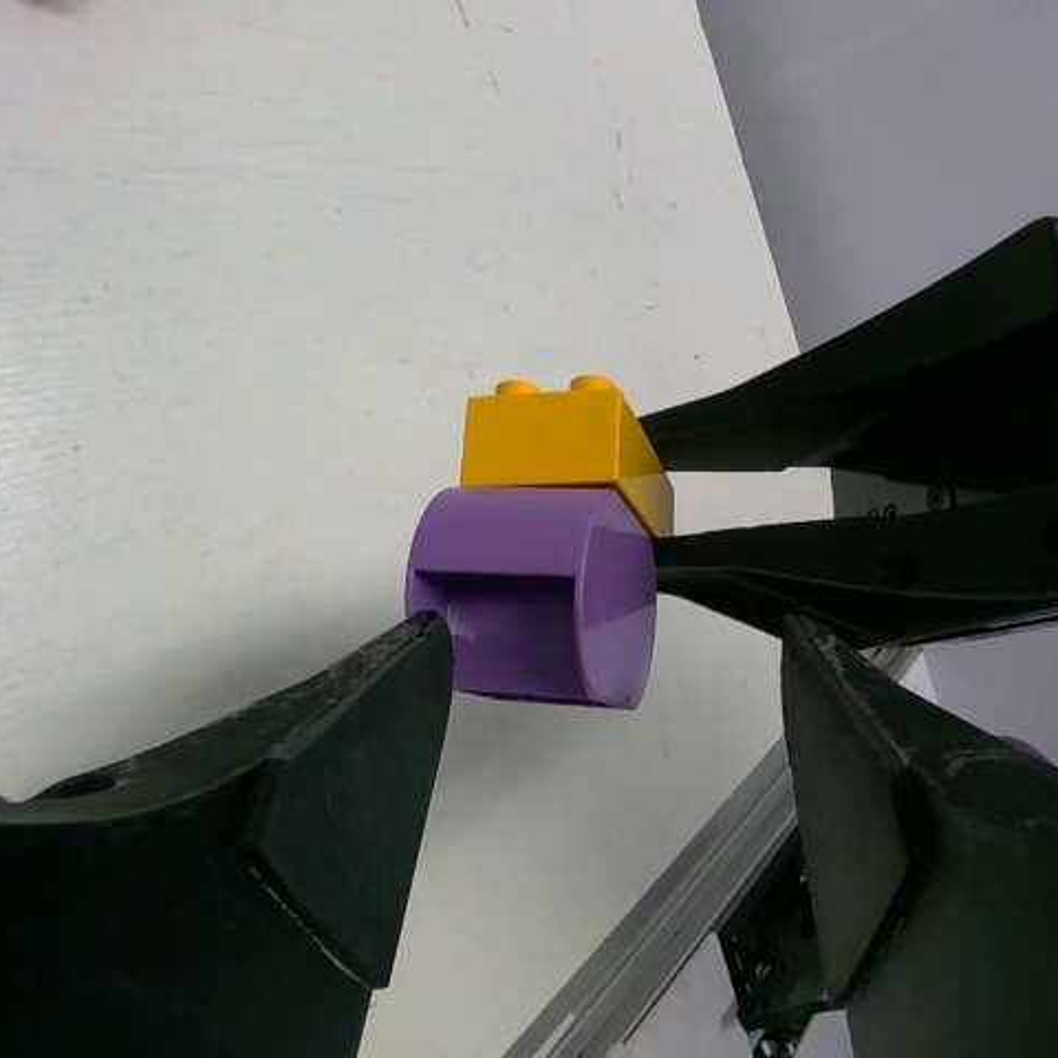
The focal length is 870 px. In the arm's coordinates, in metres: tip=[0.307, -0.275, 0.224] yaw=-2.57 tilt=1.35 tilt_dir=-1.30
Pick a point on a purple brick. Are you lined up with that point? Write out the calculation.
Purple brick: at (538, 574)
Spot straight below the gripper: (594, 637)
Gap right in the image ≈ -0.013 m
Gap up in the image ≈ 0.009 m
Image right, in the arm's axes = (cos(yaw), sin(yaw)) = (cos(-2.57), sin(-2.57)) = (-0.841, -0.541)
Image up, in the arm's axes = (-sin(yaw), cos(yaw)) = (0.541, -0.841)
Move = gap right * image right + gap up * image up = -0.013 * (-0.841, -0.541) + 0.009 * (0.541, -0.841) = (0.016, -0.001) m
Goal = tip + move = (0.307, -0.275) + (0.016, -0.001) = (0.323, -0.276) m
Distance to move = sqrt(0.016^2 + (-0.001)^2) = 0.016 m
Lined up (within 0.02 m)? 0.016 < 0.02, so yes
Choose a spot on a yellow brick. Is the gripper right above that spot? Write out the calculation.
Yellow brick: at (530, 439)
Spot straight below the gripper: (594, 637)
Gap right in the image ≈ -0.004 m
Gap up in the image ≈ 0.040 m
Image right, in the arm's axes = (cos(yaw), sin(yaw)) = (cos(-2.57), sin(-2.57)) = (-0.841, -0.541)
Image up, in the arm's axes = (-sin(yaw), cos(yaw)) = (0.541, -0.841)
Move = gap right * image right + gap up * image up = -0.004 * (-0.841, -0.541) + 0.040 * (0.541, -0.841) = (0.025, -0.031) m
Goal = tip + move = (0.307, -0.275) + (0.025, -0.031) = (0.332, -0.306) m
Distance to move = sqrt(0.025^2 + (-0.031)^2) = 0.040 m
Lined up (within 0.02 m)? 0.040 >= 0.02, so no
